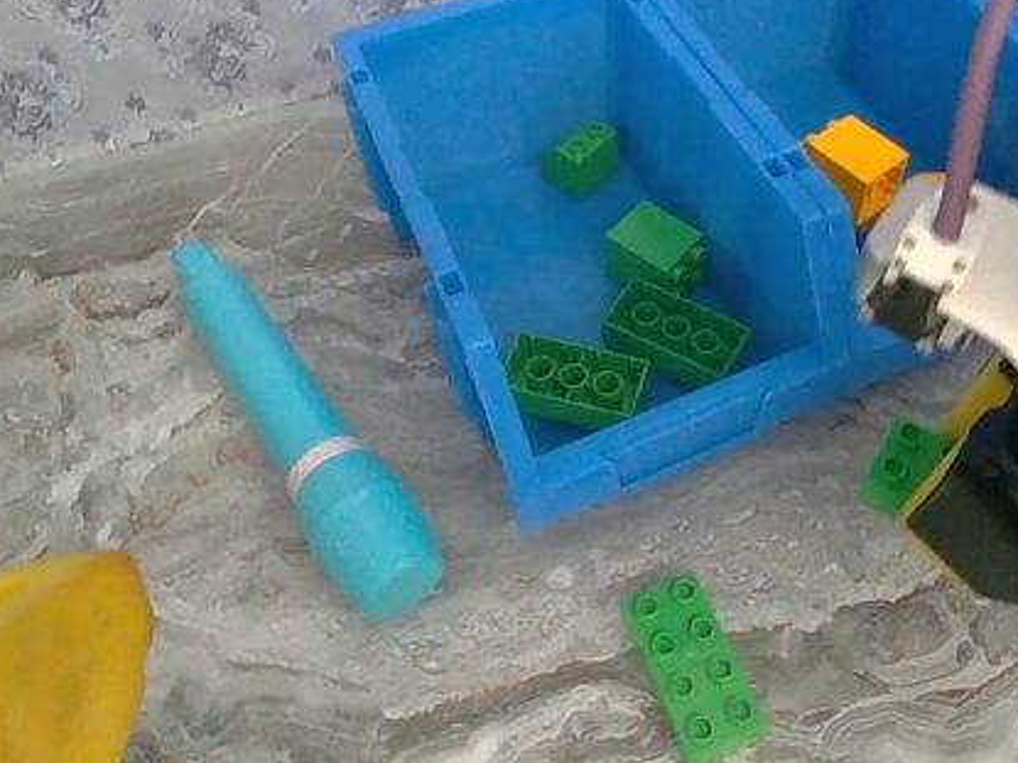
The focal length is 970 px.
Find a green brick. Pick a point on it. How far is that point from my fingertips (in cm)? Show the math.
Where the fingertips would meet: pixel (624, 601), depth ≈ 9.3 cm
Green brick: pixel (710, 702), depth ≈ 35.3 cm
Ahead = object depth - fingertip depth = 35.3 - 9.3 = 26.0 cm
Right of the fingertips ≈ 3.5 cm
Down from the fingertips ≈ 13.6 cm
Distance = sqrt(ahead^2 + right^2 + down^2) = sqrt(26.0^2 + 3.5^2 + 13.6^2) = 29.6 cm
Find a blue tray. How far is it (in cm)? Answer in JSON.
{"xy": [710, 72], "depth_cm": 44.3}
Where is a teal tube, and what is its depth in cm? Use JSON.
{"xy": [361, 518], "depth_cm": 37.6}
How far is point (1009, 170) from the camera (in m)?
0.48
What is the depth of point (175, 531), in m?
0.42
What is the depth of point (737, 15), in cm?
55.2
